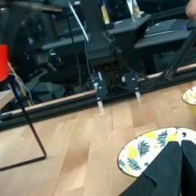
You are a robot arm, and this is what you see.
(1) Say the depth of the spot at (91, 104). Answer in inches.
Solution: 30.9 inches
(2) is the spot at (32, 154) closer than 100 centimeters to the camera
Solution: yes
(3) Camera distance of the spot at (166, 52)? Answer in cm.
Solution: 119.6 centimeters
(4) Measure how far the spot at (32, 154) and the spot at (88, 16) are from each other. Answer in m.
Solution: 0.352 meters
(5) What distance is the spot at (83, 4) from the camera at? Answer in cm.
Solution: 68.6 centimeters
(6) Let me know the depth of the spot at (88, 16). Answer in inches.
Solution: 27.2 inches
